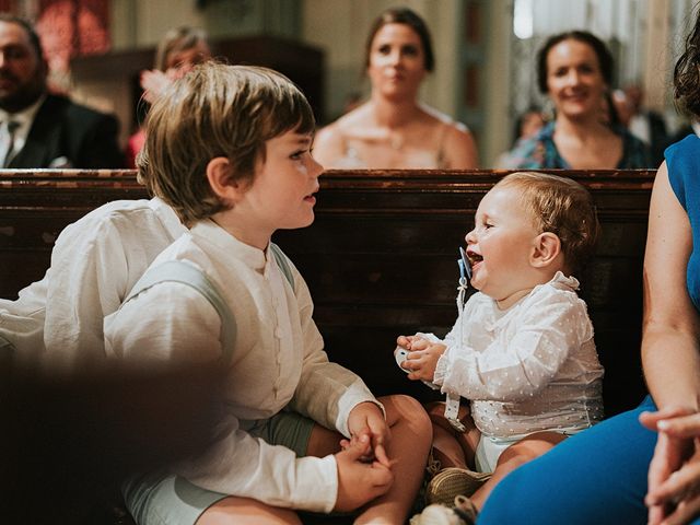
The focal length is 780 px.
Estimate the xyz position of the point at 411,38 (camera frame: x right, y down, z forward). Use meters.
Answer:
(0.27, -0.98, 3.39)

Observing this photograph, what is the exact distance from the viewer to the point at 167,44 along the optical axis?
143 inches

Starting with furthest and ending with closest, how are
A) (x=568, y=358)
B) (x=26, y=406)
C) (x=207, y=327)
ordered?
1. (x=568, y=358)
2. (x=207, y=327)
3. (x=26, y=406)

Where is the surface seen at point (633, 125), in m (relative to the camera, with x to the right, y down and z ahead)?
(2.34, -1.13, 6.41)

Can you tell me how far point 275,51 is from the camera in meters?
6.82

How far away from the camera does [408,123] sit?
11.5 ft

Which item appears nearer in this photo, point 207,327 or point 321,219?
point 207,327

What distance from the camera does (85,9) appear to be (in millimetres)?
7777

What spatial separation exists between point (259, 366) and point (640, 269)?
3.00ft

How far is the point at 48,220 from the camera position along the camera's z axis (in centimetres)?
178

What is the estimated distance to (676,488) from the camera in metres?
1.12

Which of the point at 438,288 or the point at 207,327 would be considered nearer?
the point at 207,327

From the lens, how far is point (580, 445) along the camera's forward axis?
1.26 meters

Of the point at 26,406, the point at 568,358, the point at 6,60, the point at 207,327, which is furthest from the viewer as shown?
the point at 6,60

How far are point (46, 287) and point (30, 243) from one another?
0.24 meters

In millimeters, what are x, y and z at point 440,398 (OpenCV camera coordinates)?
(211, 318, 1816)

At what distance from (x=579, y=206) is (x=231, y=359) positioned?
0.77 m

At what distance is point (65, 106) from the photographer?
328 cm

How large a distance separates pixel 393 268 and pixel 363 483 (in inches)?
24.3

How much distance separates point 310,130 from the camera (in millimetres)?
1397

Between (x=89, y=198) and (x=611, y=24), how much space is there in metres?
7.59

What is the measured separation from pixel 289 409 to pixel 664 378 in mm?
708

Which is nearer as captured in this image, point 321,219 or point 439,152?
point 321,219
